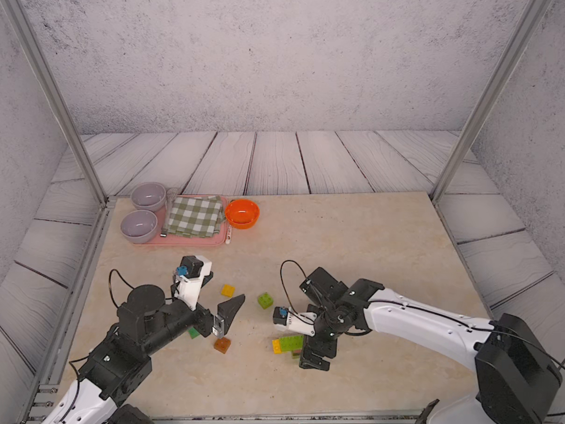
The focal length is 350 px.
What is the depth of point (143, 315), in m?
0.52
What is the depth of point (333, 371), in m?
0.85
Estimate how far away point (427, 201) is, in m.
1.24
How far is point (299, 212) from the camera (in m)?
1.20
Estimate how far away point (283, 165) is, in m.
1.18
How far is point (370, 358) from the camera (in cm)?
87.7
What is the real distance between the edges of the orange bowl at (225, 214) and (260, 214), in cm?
11.4
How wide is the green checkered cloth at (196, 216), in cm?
18.0
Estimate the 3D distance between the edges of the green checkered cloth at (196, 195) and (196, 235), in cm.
14.9
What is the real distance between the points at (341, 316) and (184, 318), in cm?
27.6
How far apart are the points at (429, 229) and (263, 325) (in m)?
0.64
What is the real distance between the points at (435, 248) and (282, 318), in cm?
62.7
